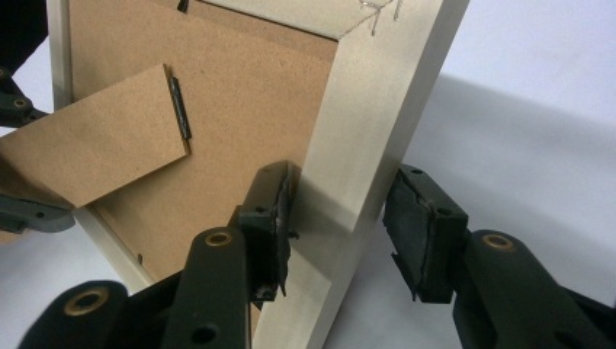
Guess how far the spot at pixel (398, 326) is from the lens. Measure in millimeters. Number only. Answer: 155
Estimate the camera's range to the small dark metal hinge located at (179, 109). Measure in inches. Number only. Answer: 6
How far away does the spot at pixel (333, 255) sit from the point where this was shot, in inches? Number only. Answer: 4
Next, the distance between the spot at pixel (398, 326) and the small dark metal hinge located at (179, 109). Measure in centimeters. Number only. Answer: 16
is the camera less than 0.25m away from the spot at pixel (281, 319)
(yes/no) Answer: yes
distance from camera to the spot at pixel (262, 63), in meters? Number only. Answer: 0.11
